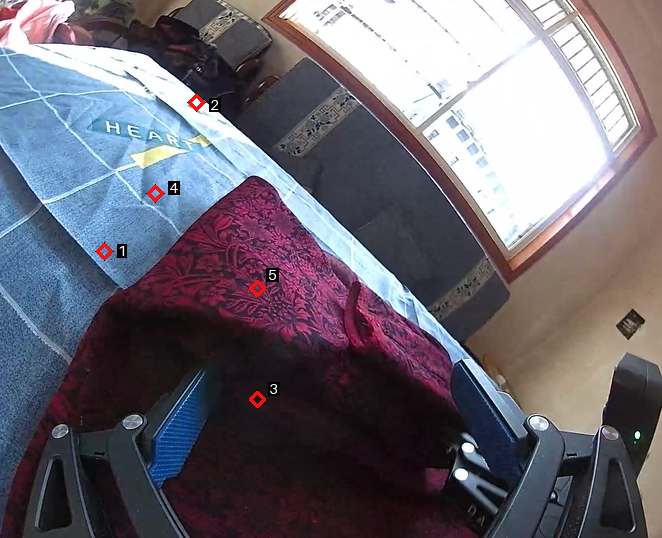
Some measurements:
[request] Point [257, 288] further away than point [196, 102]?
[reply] No
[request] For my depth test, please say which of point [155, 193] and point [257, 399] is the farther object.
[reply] point [155, 193]
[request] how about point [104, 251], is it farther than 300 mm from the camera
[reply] No
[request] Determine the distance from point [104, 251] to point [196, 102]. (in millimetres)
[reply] 361
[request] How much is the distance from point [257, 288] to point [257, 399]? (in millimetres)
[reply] 47
